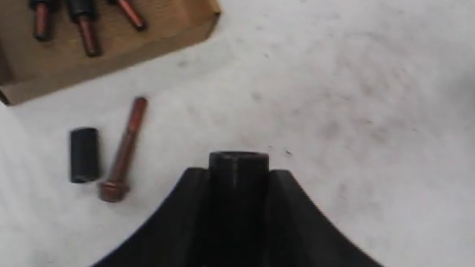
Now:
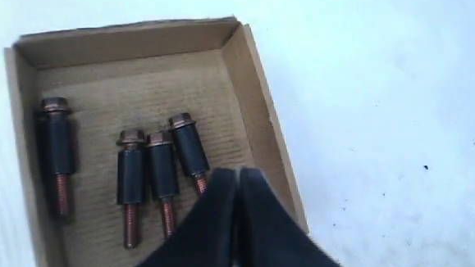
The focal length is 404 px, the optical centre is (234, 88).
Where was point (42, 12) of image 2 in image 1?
out of view
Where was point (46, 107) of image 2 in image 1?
out of view
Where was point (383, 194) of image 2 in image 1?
[302, 0]
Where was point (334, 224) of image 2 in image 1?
[259, 28]
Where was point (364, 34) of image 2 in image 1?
out of view
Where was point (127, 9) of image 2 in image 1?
out of view
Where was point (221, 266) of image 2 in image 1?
on the gripper
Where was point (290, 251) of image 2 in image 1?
on the gripper
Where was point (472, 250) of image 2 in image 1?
[392, 34]
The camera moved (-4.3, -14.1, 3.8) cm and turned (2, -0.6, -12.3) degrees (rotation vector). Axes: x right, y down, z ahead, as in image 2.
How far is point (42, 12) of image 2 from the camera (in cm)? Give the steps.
In image 1: out of view, so can't triangulate
Depth ≈ 30.6 cm
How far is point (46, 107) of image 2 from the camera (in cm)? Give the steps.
In image 1: out of view, so can't triangulate
Depth ≈ 26.9 cm
